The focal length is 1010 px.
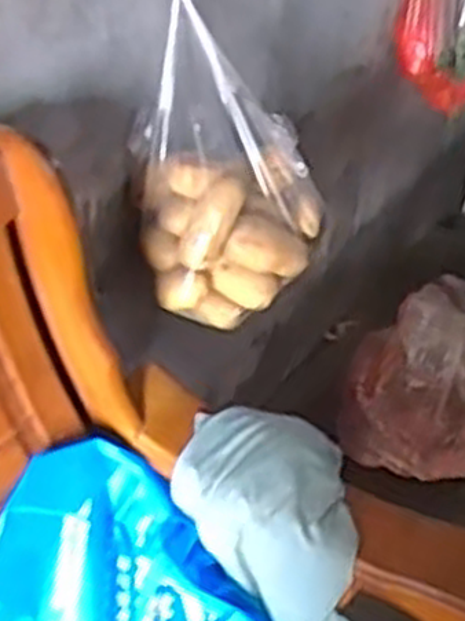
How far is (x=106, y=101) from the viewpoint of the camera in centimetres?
127.4

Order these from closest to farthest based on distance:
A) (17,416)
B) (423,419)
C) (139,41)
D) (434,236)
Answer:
(17,416) < (139,41) < (423,419) < (434,236)

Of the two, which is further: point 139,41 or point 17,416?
point 139,41

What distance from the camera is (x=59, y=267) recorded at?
1129mm

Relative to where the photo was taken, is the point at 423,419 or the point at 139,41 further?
the point at 423,419

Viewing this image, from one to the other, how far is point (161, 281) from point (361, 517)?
43.5 centimetres

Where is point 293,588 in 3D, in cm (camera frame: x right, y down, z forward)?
(7.0, 31.5, 113.0)

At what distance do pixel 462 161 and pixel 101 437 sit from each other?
152.6cm

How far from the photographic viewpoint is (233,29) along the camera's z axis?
4.835 ft

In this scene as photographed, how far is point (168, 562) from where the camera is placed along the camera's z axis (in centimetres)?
121.3

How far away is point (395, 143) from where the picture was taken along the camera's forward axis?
214.0 cm

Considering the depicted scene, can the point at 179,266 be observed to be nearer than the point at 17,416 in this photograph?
No

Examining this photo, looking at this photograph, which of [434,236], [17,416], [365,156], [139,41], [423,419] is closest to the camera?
[17,416]

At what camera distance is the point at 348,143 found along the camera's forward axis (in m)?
1.951

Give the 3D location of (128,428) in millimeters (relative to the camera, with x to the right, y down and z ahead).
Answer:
(-125, 144, 1225)

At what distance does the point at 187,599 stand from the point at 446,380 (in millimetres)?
753

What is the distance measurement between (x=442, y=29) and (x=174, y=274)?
801mm

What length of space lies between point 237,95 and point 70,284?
34.8 cm

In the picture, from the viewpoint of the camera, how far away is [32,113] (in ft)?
3.879

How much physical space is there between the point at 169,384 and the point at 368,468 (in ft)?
2.299

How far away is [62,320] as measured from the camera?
1167 mm

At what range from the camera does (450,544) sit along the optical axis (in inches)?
41.15

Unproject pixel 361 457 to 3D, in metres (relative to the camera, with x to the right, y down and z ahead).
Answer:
(0.238, 0.272, 1.847)
